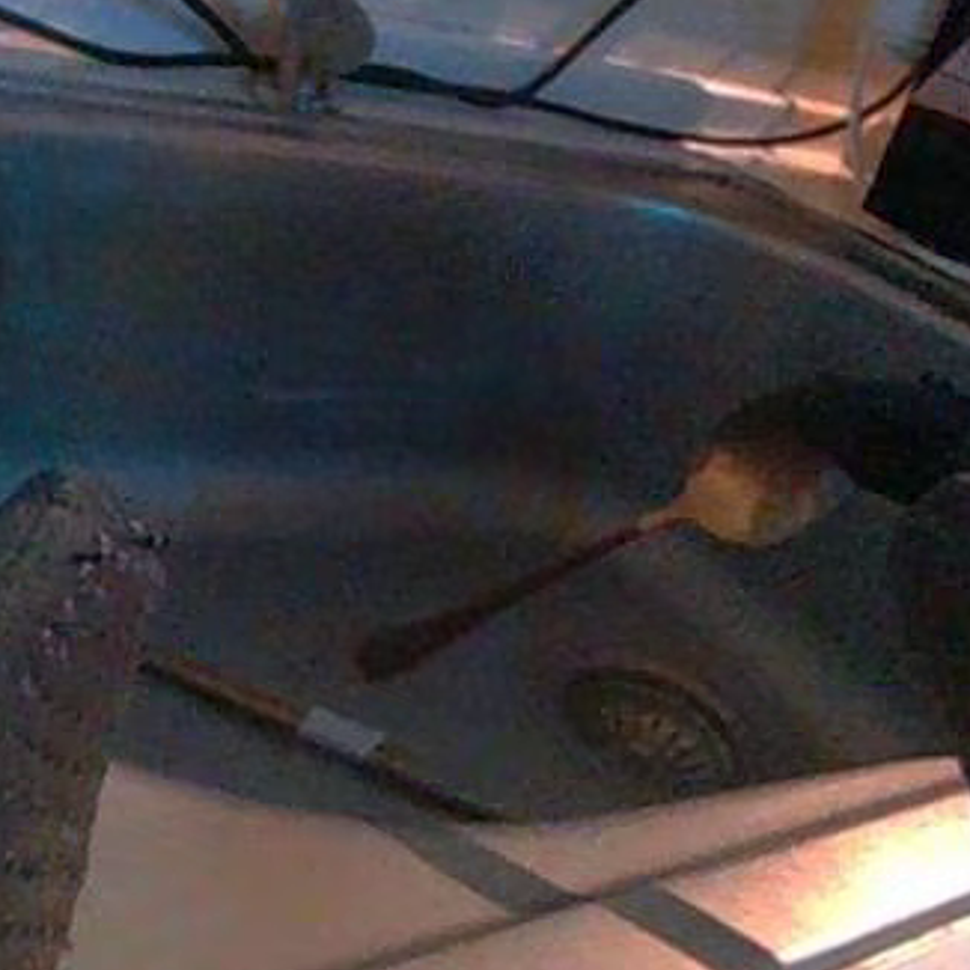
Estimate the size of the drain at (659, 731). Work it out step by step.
True size ~ 8.2 cm
Edge pixels: (565, 684), (744, 773)
Size in pixels = sqrt((744 - 565)**2 + (773 - 684)**2) = 200 px
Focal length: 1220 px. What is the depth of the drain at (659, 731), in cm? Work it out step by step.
Depth = focal length * true size / size in pixels = 1220 * 8.2 / 200 = 50.0 cm
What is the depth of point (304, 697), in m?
0.462
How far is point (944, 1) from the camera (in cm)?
61.2
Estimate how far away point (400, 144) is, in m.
0.515
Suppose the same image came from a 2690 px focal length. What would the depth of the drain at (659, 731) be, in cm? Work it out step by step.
Depth = focal length * true size / size in pixels = 2690 * 8.2 / 200 = 110.3 cm
